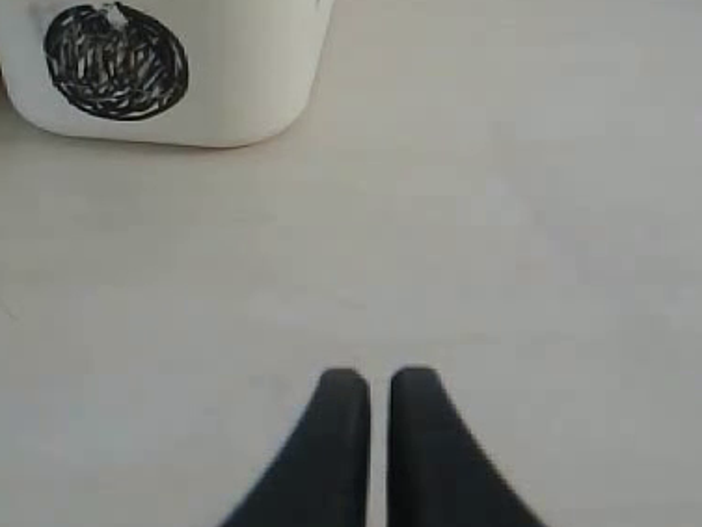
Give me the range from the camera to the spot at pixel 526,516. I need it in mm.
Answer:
About 84 mm.
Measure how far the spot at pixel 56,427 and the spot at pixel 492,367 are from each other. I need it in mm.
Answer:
About 164 mm.
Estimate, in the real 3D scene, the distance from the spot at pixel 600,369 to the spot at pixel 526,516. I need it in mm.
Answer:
About 295 mm.
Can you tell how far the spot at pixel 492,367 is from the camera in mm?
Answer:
About 366 mm.
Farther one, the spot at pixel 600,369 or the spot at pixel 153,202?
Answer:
The spot at pixel 153,202.
